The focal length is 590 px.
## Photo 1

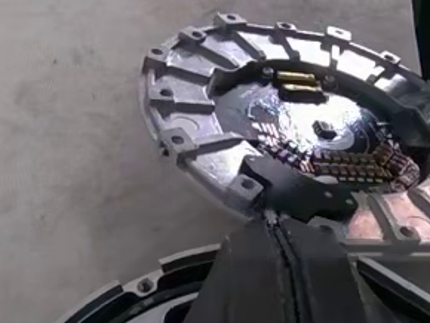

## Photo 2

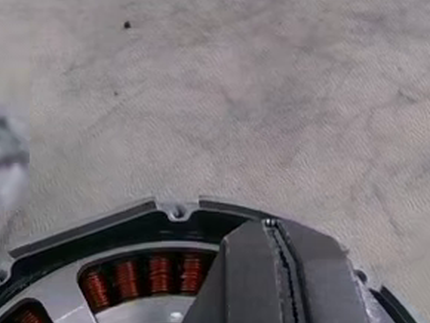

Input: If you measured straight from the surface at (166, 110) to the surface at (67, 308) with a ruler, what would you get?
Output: 5.8 centimeters
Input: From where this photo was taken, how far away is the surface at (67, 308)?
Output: 12.3 centimeters
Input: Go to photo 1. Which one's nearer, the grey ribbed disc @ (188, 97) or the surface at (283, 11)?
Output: The grey ribbed disc @ (188, 97)
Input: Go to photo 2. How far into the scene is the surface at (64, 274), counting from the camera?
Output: 12.8 centimeters
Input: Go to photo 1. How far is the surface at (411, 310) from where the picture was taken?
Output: 10.9 centimeters
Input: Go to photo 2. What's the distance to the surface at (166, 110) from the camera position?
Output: 15.5 centimeters
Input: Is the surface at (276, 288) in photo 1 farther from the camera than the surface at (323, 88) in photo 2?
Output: No
